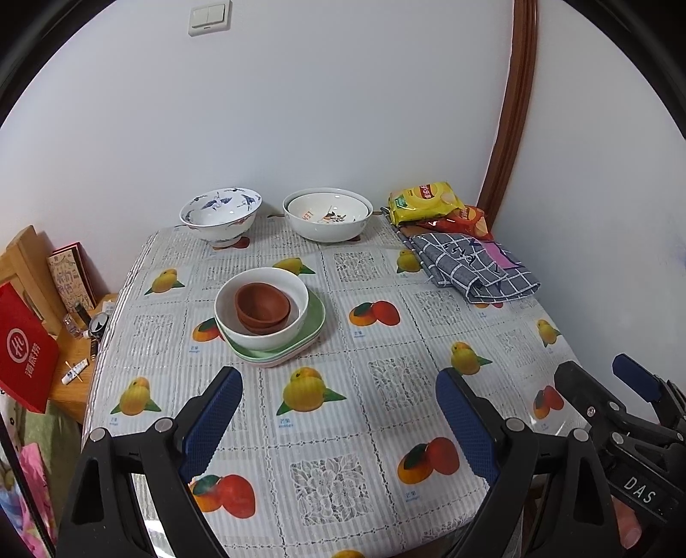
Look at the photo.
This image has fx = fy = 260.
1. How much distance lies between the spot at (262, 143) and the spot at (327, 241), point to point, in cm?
That's roughly 28.5 centimeters.
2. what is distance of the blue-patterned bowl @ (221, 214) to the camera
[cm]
55.7 centimeters.
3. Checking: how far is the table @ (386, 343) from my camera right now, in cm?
I'd say 38.5 centimeters.
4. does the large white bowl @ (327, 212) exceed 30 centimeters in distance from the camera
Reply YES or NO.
YES
